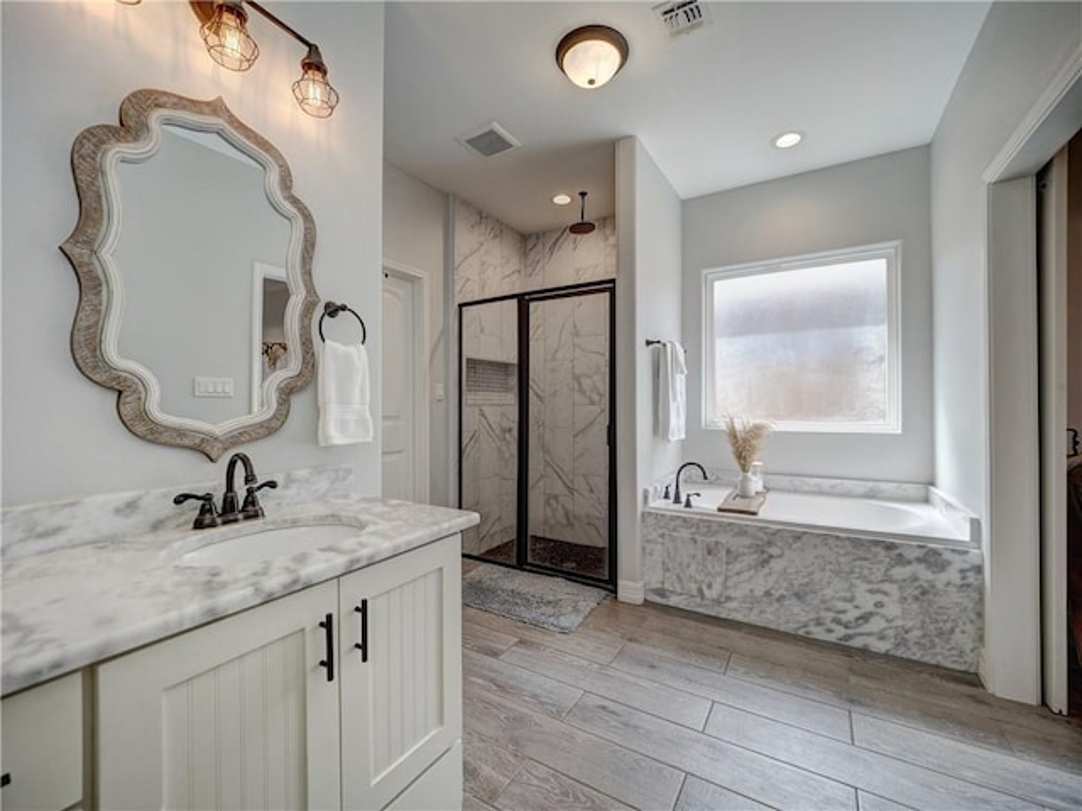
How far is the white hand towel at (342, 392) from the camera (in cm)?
157.0
